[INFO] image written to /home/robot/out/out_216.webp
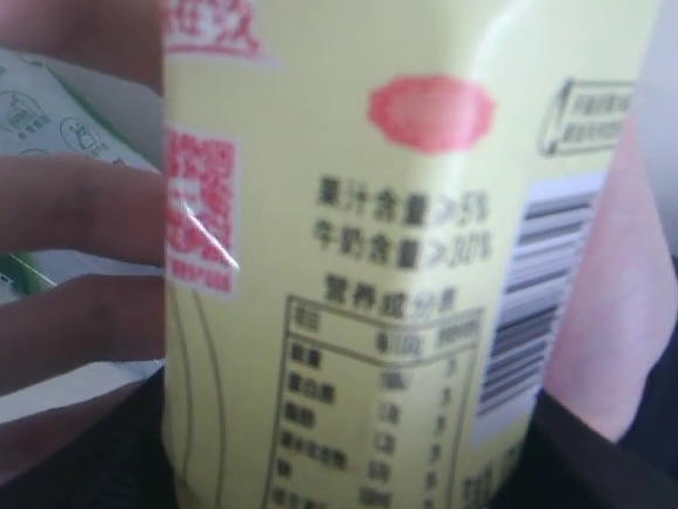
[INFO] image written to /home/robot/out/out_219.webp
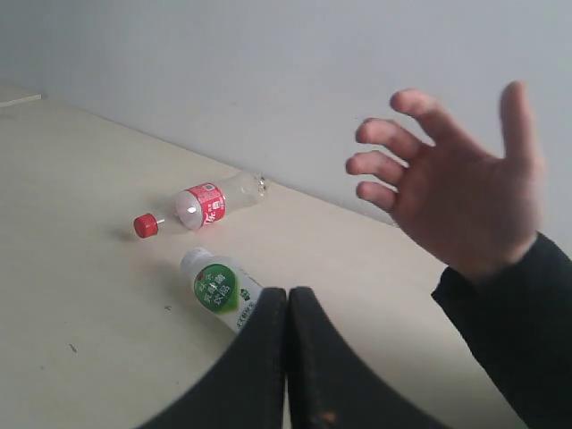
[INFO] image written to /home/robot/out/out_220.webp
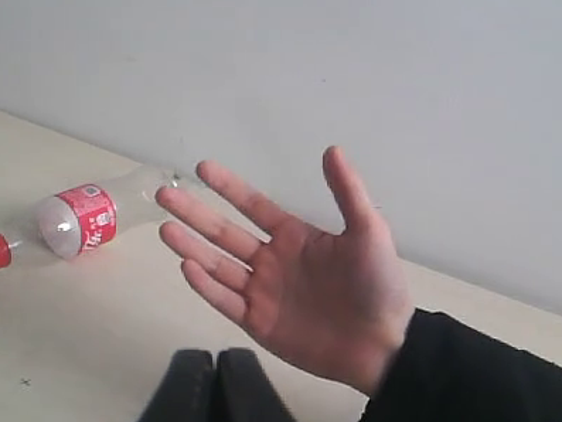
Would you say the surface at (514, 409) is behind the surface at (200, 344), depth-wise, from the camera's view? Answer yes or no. no
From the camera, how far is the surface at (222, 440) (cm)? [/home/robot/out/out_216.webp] 7.9 cm
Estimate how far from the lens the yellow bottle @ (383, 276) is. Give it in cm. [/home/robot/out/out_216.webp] 6.4 cm
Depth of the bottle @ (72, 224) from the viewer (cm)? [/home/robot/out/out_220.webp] 61.1 cm
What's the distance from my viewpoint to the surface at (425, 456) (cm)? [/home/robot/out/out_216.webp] 7.3 cm
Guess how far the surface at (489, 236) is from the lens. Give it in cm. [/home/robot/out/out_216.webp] 6.7 cm
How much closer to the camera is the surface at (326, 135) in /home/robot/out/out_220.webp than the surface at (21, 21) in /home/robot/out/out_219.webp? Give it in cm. 20.3 cm
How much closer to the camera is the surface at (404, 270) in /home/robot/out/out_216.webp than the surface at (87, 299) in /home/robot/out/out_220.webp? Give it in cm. 53.5 cm
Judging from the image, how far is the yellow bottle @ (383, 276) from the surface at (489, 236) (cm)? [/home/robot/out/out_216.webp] 1.3 cm
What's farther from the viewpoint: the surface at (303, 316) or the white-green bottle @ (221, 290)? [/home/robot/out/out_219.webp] the white-green bottle @ (221, 290)
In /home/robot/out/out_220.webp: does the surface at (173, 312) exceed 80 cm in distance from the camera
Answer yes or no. no
